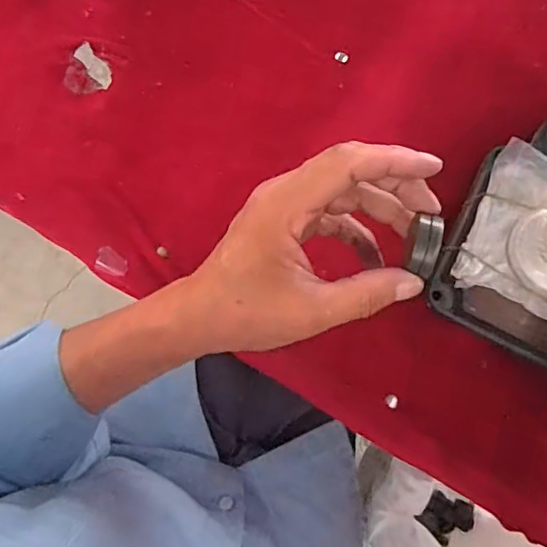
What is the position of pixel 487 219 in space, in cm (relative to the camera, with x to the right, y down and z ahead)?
(15.6, -4.3, 40.7)

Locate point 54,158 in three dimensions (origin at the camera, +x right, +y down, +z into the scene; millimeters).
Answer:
(-184, -99, 453)

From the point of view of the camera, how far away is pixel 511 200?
408 millimetres

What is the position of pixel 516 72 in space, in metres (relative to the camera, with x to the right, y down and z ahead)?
(0.202, -0.170, 0.447)

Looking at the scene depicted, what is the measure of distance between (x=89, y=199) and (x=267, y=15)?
0.226m

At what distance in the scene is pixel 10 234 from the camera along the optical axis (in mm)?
1197

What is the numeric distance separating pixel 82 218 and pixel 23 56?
167 mm

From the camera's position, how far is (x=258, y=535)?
1.448 feet

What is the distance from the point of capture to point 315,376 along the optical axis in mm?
419

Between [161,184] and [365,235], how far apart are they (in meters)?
0.197

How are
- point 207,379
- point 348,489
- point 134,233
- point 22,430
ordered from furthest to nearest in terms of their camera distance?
point 348,489 > point 207,379 > point 134,233 > point 22,430

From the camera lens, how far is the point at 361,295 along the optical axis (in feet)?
0.923

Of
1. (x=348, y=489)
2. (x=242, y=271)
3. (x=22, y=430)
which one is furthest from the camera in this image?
(x=348, y=489)

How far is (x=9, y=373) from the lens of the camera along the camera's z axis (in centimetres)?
33.4

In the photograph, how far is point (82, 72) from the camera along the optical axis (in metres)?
0.465

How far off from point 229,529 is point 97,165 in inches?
11.57

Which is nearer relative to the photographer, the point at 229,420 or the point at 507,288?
the point at 507,288

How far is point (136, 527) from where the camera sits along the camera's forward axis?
349mm

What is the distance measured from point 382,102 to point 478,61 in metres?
0.089

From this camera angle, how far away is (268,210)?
0.856ft

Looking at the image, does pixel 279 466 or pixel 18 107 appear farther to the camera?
pixel 279 466

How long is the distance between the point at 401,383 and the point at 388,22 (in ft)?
1.000

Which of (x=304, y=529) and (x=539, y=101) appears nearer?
(x=539, y=101)
